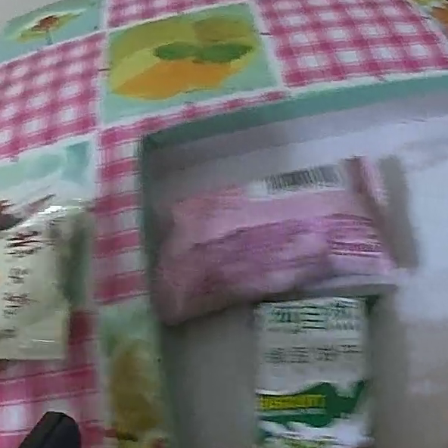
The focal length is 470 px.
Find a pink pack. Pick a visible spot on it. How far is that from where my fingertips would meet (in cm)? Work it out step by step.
Where the fingertips would meet: at (272, 406), depth ≈ 12.9 cm
Pink pack: at (283, 232), depth ≈ 18.2 cm
Ahead = object depth − fingertip depth = 18.2 − 12.9 = 5.3 cm
Right of the fingertips ≈ 0.5 cm
Down from the fingertips ≈ -5.4 cm
Distance = √(ahead² + right² + down²) = √(5.3² + 0.5² + (-5.4)²) = 7.6 cm
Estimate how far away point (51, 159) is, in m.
0.26
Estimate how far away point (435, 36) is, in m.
0.29
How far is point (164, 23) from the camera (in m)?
0.32
